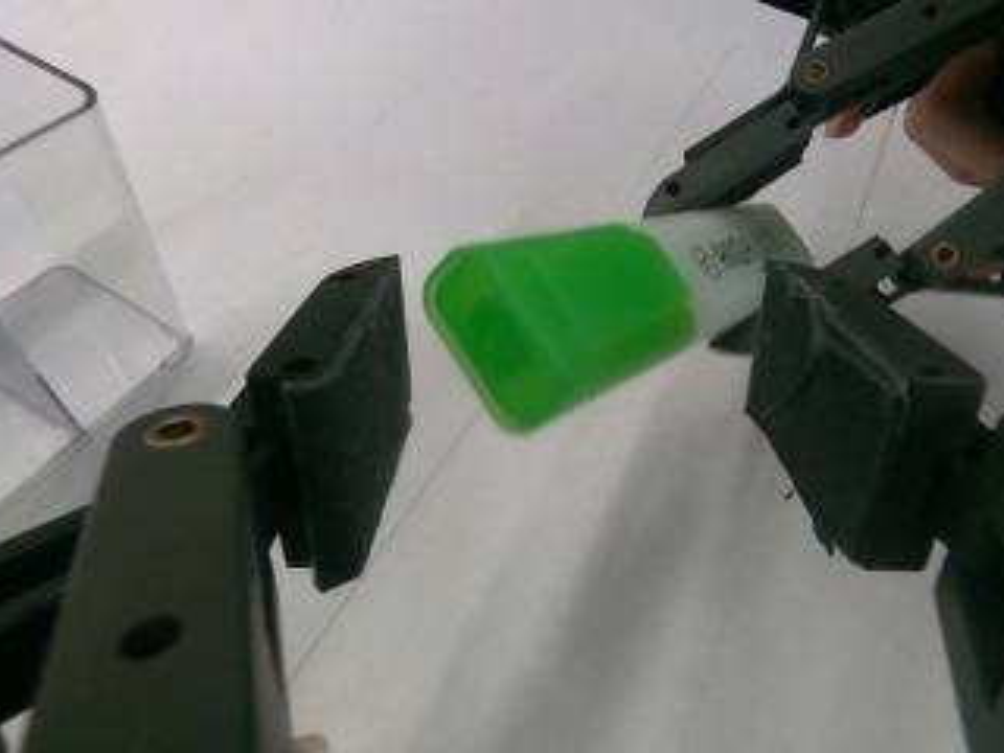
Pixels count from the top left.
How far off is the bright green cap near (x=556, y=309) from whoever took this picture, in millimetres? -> 98 millimetres.
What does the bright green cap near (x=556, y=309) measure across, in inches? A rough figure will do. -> 1 inch.
